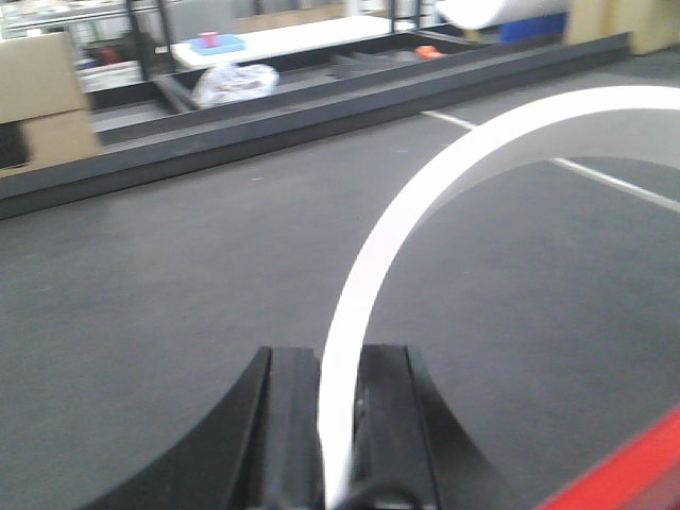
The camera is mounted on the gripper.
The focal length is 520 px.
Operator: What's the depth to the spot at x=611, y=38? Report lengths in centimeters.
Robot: 162.6 cm
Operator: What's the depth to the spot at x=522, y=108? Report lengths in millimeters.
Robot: 231 mm
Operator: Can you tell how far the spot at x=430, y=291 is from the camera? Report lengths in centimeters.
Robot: 69.4 cm
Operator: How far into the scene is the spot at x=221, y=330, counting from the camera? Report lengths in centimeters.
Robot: 66.0 cm
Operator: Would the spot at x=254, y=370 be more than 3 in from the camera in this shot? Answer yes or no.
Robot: yes
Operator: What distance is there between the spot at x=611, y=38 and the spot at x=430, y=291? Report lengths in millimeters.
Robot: 1370 mm
